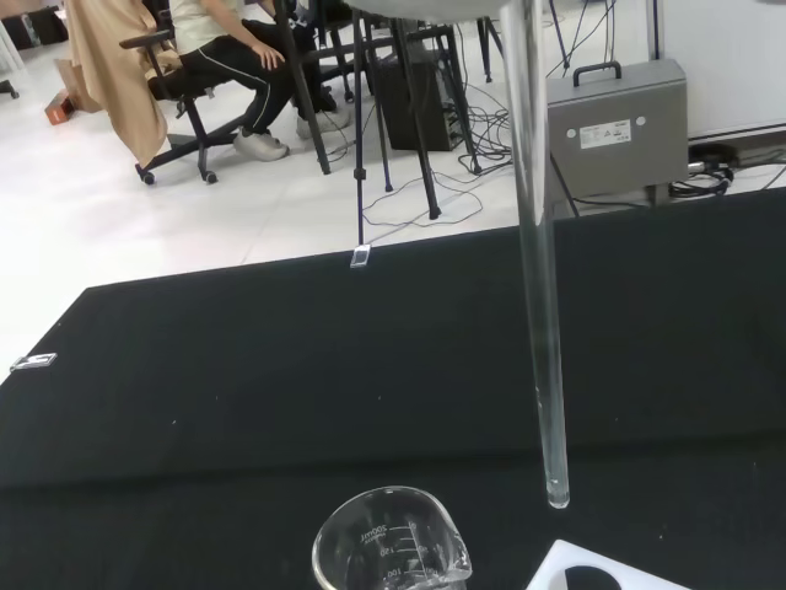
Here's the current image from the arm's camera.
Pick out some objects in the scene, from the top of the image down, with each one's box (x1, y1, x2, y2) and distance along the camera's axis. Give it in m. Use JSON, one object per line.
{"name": "beige cloth", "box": [65, 0, 181, 167], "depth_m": 3.245}
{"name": "black office chair", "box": [120, 0, 243, 186], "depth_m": 3.311}
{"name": "gray metal case", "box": [548, 60, 688, 198], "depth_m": 2.172}
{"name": "orange box", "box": [45, 90, 75, 125], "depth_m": 4.713}
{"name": "metal clip", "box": [350, 245, 371, 269], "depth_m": 0.822}
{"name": "metal clip", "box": [10, 353, 58, 372], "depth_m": 0.776}
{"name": "glass beaker", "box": [312, 487, 472, 590], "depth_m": 0.388}

